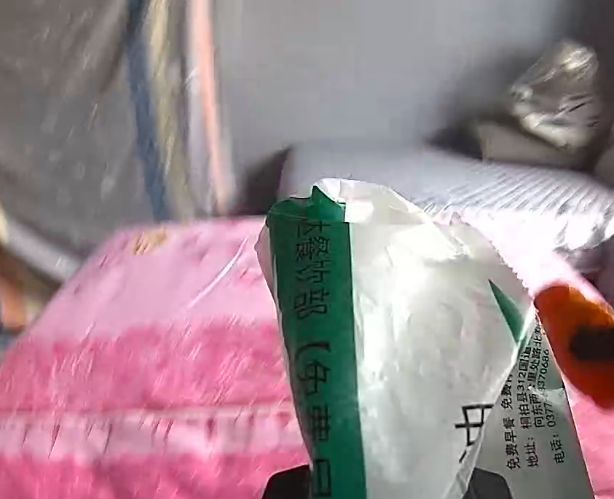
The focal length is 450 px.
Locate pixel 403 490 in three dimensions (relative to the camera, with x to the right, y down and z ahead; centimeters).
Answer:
(1.5, 4.0, 6.5)

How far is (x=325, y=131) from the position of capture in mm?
1940

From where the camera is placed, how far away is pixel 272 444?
0.995 feet

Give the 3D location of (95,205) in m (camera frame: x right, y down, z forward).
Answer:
(-0.746, -0.174, 1.446)

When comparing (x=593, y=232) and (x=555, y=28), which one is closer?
(x=593, y=232)

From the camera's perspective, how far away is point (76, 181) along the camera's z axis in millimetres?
1409

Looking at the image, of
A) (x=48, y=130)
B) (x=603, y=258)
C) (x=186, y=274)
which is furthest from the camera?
(x=48, y=130)

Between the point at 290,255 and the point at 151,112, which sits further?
the point at 151,112

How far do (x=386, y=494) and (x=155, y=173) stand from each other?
149.5cm

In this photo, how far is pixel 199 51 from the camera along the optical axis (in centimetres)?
132.8

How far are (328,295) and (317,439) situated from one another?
2.8 cm

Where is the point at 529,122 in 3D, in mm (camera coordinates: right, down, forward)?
(907, -571, 1685)

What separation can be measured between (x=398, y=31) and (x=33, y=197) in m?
1.586

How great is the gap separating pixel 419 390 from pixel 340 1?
196.5cm

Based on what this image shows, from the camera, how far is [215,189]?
149.3 cm

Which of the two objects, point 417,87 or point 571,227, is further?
point 417,87

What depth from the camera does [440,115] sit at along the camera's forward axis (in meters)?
1.932

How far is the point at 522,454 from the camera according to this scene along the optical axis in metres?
0.099

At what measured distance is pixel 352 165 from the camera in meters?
1.521

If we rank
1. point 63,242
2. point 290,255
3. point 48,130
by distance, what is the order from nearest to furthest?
point 290,255 → point 48,130 → point 63,242

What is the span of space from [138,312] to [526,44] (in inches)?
81.12

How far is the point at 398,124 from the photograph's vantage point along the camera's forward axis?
6.389ft

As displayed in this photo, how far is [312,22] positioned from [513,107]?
0.916 m
